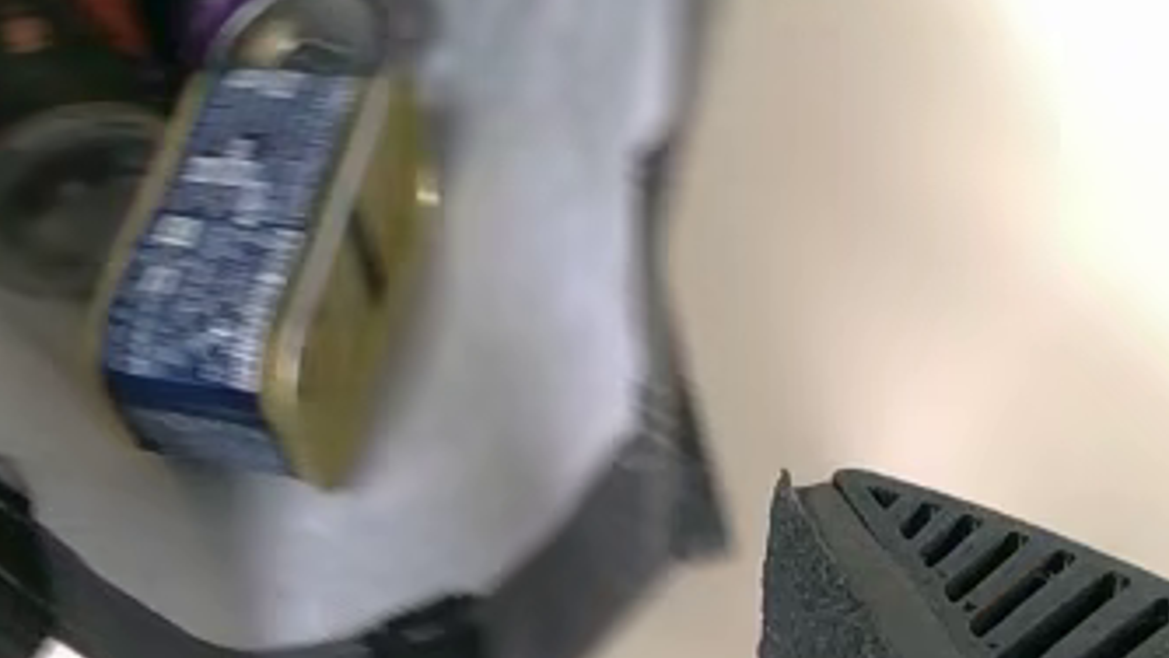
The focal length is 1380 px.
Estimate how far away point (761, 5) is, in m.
0.39
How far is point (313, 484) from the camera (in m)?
0.32
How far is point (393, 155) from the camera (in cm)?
32.9
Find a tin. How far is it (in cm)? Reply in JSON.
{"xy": [285, 218], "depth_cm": 29.9}
